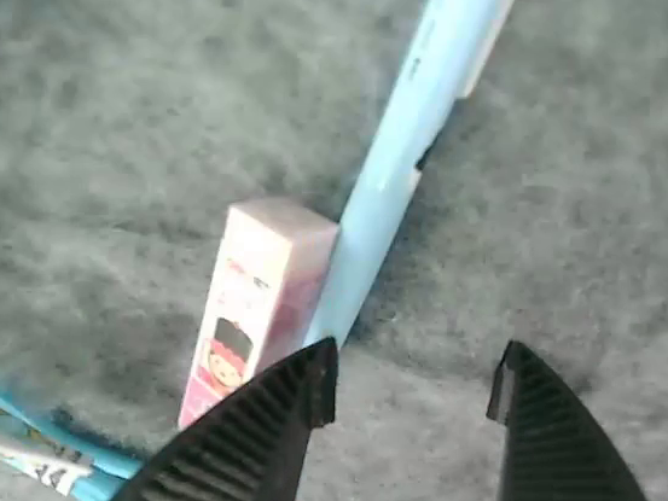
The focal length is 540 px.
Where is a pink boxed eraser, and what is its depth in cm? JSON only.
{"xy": [257, 308], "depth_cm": 10.6}
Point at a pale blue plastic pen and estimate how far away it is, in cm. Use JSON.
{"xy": [402, 150], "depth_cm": 10.1}
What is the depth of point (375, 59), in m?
0.097
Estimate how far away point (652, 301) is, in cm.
11.9
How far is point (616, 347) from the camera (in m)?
0.125
